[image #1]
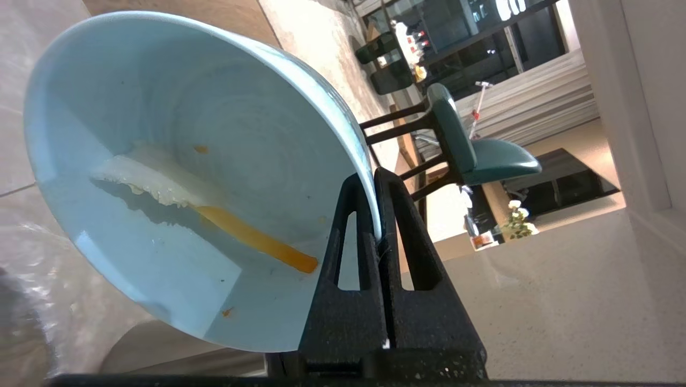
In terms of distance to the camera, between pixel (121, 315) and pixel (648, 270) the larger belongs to pixel (121, 315).
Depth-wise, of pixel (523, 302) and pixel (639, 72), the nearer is pixel (639, 72).
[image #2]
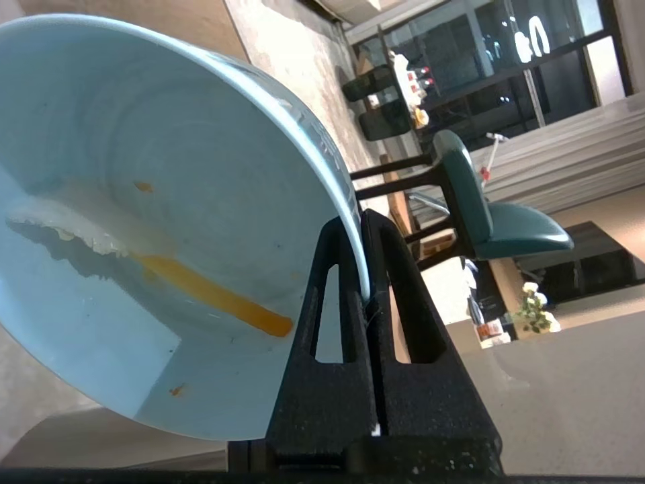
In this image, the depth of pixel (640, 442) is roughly 17.5 inches.
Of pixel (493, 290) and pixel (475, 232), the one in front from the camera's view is pixel (475, 232).
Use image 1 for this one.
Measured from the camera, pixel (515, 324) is 19.9 inches away.
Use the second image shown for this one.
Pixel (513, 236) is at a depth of 52.3 inches.
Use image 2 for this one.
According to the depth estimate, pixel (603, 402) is 20.0 inches from the camera.
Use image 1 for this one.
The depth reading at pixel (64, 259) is 21.6 inches.
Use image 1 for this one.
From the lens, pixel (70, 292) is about 21.2 inches away.
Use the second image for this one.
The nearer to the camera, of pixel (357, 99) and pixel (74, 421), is pixel (74, 421).
